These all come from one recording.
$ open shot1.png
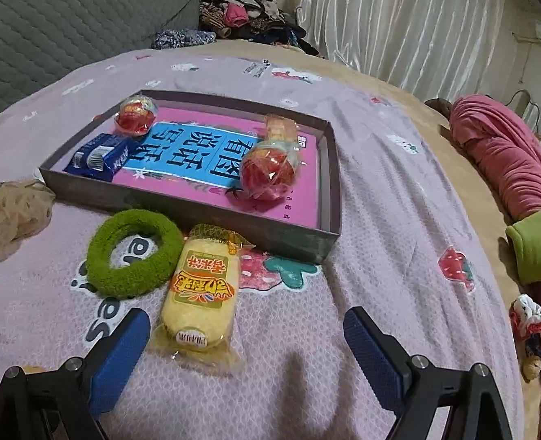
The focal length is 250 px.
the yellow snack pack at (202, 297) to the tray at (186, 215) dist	77mm
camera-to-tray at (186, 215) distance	183mm
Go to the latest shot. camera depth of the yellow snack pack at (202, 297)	127mm
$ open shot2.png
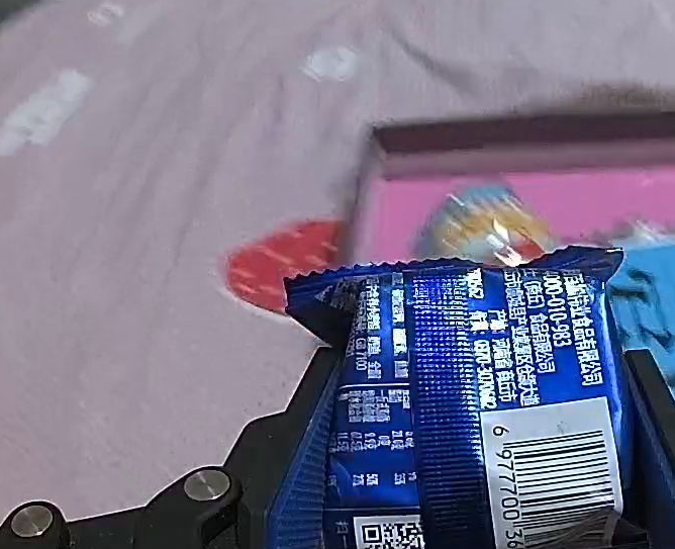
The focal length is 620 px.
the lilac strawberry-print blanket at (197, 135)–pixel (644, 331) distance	246mm
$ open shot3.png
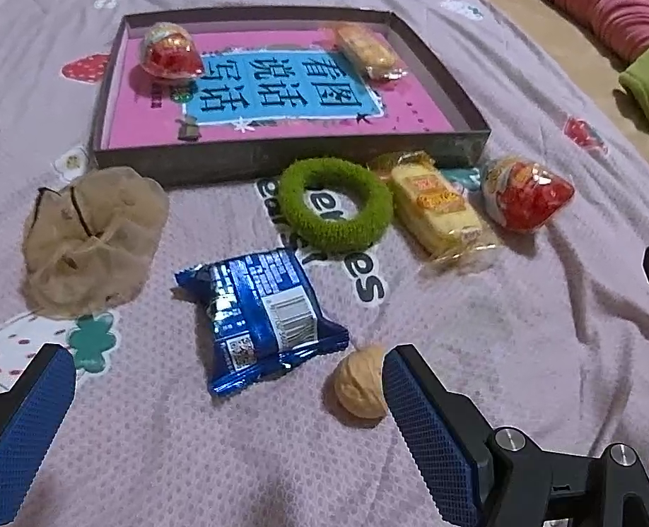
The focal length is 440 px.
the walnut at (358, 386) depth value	191mm
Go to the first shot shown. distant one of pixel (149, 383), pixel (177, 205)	Pixel (177, 205)
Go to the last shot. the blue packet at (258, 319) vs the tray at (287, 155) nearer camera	The blue packet
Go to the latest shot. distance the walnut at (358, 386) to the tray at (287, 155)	167mm
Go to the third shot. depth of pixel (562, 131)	394mm
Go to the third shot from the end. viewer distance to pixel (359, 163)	324mm
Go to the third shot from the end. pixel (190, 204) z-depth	177mm
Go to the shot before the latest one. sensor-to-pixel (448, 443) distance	99mm
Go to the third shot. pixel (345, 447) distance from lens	190mm
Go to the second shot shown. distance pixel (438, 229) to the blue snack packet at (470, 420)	109mm
